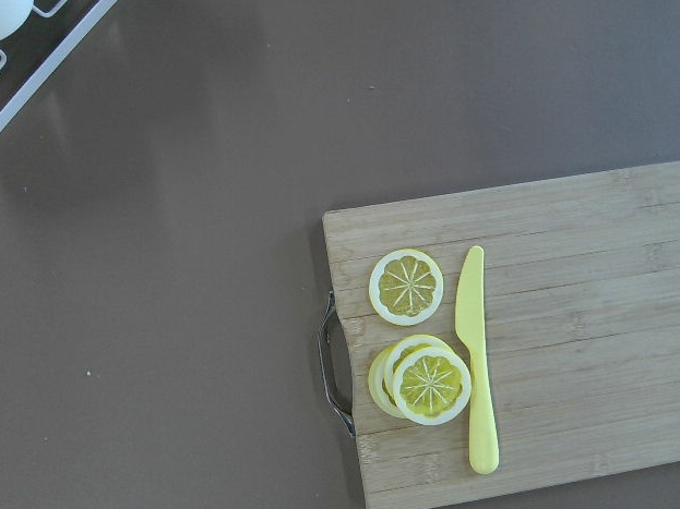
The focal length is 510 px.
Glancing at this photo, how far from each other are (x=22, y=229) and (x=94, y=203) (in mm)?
58

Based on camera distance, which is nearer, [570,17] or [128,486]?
[128,486]

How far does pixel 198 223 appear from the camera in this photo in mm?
402

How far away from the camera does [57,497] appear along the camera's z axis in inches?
15.06

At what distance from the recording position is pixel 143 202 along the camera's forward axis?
0.40 m

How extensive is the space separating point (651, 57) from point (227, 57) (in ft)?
1.17

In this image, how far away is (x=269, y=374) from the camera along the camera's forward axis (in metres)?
0.40

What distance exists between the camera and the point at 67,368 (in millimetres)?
389

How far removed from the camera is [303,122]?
412mm

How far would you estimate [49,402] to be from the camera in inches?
15.22

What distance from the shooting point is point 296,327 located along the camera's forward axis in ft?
1.32

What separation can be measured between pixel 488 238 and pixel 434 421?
0.15m

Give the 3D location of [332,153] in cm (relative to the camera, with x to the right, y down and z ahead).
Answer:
(-0.6, -8.2, 41.2)

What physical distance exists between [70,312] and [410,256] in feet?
0.88

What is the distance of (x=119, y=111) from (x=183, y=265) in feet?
0.44

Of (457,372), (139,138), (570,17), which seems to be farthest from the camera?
(570,17)

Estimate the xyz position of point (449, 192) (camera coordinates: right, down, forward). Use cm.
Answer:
(8.9, -5.1, 41.5)

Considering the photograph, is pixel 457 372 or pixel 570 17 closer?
pixel 457 372

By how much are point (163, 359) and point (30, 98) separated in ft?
0.76

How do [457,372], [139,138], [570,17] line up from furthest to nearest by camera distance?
[570,17]
[139,138]
[457,372]

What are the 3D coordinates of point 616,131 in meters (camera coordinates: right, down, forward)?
(0.232, -0.104, 0.427)

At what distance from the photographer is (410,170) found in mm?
415
